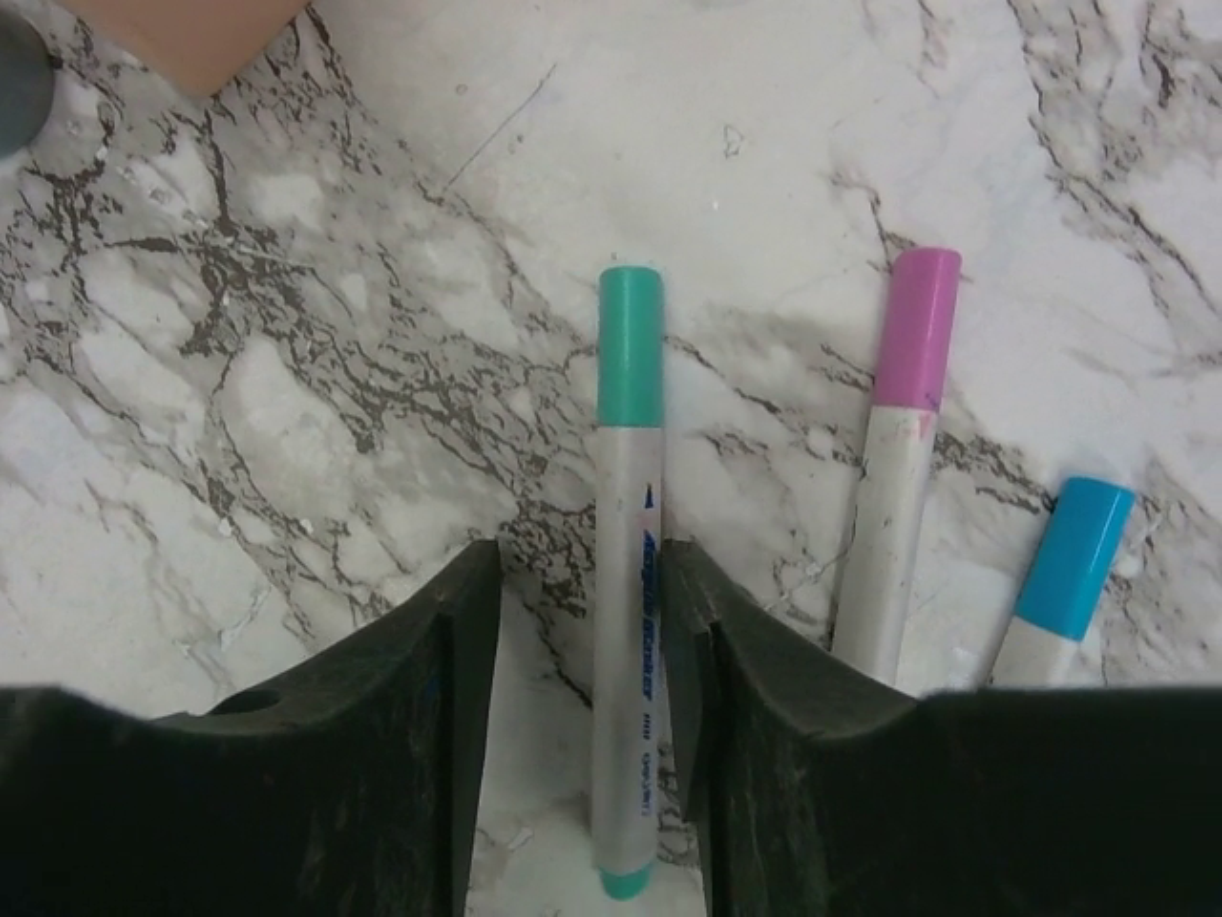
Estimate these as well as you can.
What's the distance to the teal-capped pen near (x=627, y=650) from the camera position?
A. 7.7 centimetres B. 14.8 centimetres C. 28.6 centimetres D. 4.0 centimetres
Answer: B.
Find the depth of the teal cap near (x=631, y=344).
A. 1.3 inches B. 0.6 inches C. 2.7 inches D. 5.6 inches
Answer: D.
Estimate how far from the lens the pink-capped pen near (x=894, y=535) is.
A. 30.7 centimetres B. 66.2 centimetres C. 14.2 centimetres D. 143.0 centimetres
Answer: C.
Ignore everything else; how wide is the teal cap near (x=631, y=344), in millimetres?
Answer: 12 millimetres.
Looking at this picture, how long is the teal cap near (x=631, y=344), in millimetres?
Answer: 30 millimetres.
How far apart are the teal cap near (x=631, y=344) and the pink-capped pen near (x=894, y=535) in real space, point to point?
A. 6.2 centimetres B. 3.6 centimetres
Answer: A.
